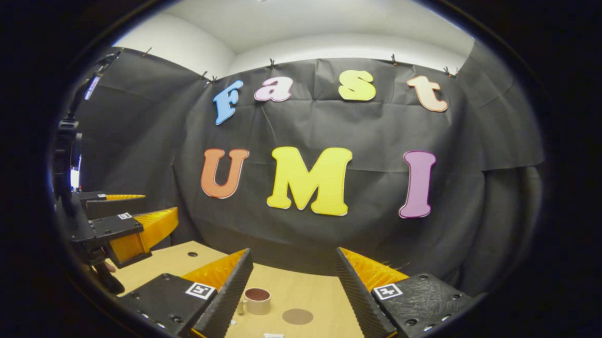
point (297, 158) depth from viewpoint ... 27.5 inches
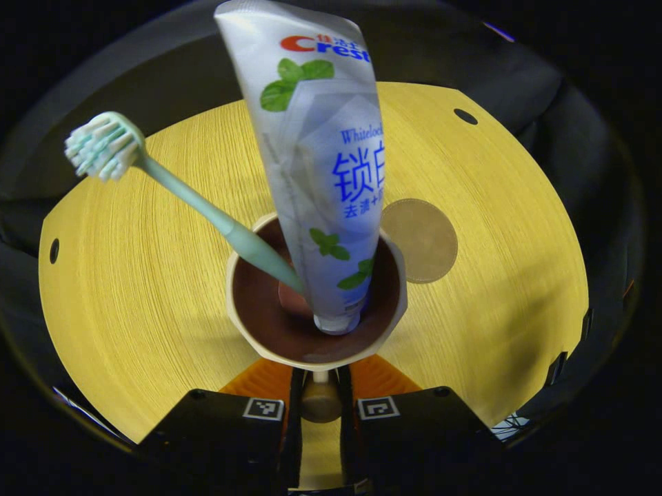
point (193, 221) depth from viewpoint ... 9.5 inches
